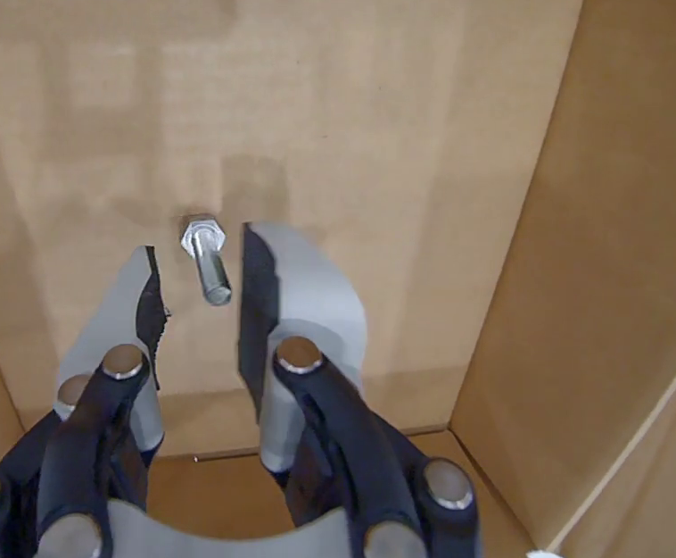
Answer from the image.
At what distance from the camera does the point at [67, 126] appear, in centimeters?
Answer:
about 10.8 centimeters
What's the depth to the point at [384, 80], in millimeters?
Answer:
about 133 millimeters
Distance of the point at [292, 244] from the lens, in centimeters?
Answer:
about 11.3 centimeters
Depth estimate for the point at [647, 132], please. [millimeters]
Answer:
about 133 millimeters
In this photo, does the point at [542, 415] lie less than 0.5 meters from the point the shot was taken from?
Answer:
yes
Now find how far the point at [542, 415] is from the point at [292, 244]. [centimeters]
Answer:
about 13.2 centimeters
